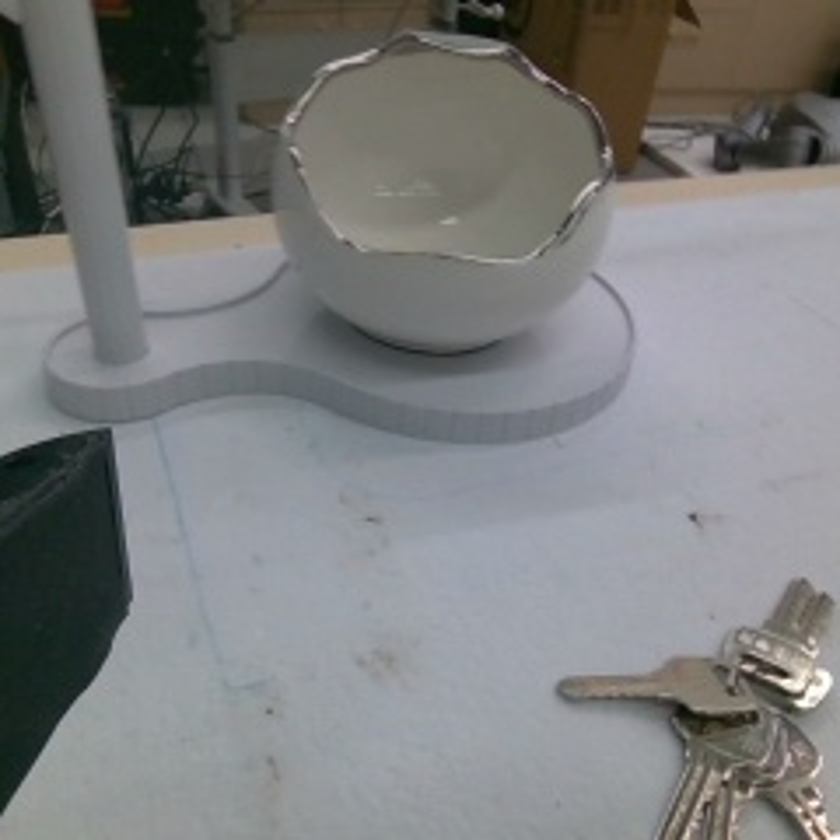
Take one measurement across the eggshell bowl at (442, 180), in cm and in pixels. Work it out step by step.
Actual size ≈ 12.3 cm
Edge pixels: (274, 192), (610, 192)
Size in the image = 610 - 274 = 336 px
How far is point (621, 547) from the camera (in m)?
0.26
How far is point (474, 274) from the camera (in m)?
0.26
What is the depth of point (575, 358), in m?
0.32
